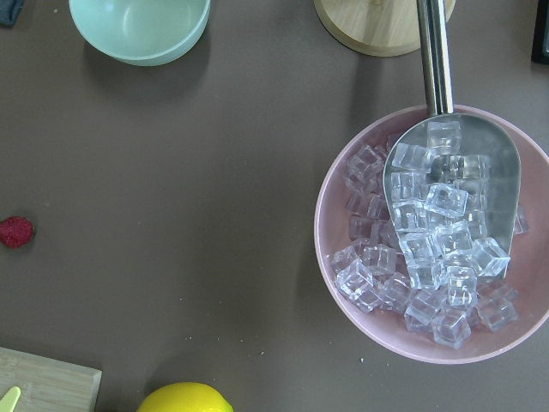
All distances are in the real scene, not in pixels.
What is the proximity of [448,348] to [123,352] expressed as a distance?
304 millimetres

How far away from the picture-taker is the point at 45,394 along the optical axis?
0.38 meters

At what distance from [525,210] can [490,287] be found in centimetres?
7.7

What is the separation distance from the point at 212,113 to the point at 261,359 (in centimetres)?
25.6

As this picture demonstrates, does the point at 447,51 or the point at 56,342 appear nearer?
the point at 447,51

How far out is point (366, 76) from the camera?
41.7 cm

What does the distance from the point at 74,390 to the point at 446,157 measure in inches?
15.87

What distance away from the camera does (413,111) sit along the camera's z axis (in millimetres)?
310

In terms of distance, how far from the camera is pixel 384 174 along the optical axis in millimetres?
312

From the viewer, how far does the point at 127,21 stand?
41.9cm

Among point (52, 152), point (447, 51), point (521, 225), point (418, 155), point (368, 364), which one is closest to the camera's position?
point (447, 51)

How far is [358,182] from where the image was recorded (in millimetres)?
353

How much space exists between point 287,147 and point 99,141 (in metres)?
0.20

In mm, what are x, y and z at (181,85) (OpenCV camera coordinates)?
(-100, -127, 422)

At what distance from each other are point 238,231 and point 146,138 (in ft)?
0.45

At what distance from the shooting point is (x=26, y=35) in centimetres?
43.1

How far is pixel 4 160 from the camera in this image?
16.49 inches

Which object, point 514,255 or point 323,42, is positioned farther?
point 323,42

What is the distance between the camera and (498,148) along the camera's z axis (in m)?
0.30

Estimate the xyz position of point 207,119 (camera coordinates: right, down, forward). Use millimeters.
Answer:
(-72, -90, 418)

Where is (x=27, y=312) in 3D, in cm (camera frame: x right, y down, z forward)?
(-25.3, 11.0, 40.4)

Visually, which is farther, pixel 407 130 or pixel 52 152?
pixel 52 152

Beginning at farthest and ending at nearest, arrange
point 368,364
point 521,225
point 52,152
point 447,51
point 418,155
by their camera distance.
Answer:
point 52,152 → point 368,364 → point 521,225 → point 418,155 → point 447,51
